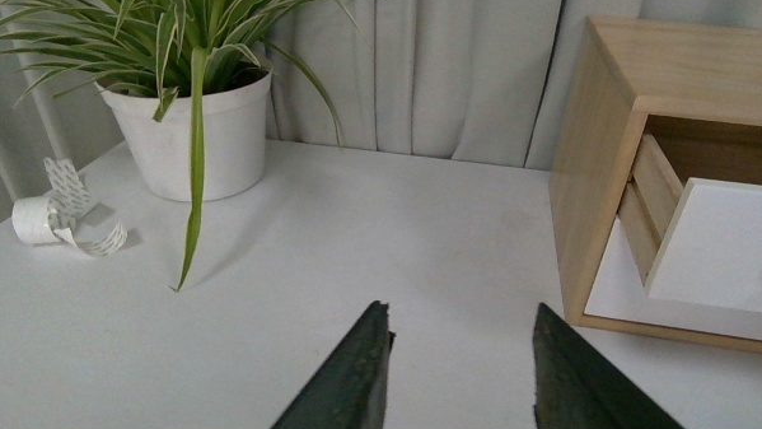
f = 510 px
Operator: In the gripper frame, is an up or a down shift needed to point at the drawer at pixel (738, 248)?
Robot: Down
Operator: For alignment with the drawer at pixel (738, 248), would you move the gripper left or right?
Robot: Right
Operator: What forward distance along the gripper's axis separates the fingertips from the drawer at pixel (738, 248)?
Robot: 15.4 cm
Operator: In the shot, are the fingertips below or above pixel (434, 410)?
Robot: Above
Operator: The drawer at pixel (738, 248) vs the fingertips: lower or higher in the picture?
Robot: Higher
